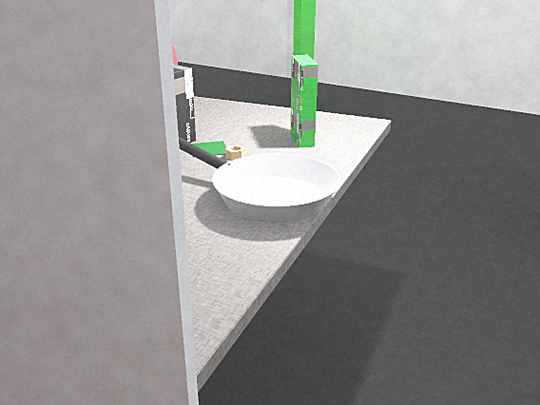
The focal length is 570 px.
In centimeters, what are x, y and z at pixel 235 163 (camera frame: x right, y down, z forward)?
(-7.0, -8.0, 114.8)

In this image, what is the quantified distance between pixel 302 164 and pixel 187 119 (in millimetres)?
332

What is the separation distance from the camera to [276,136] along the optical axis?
1402mm

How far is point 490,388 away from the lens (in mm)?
1569

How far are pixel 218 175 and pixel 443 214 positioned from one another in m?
1.608

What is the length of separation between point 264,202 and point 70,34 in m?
0.619

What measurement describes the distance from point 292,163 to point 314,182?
0.065 meters

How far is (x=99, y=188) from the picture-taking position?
1.836ft

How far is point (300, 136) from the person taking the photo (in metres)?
1.319

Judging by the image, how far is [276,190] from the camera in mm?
1117

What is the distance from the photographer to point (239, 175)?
114.8 cm

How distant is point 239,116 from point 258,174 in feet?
1.366

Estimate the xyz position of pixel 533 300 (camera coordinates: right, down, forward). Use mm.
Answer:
(868, 324, 1922)

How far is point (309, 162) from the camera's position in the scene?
3.798 ft

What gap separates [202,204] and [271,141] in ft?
1.190

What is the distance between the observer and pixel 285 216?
0.995 m

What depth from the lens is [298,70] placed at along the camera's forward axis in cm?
127.6

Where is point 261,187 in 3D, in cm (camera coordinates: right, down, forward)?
(-1.6, -2.9, 112.9)
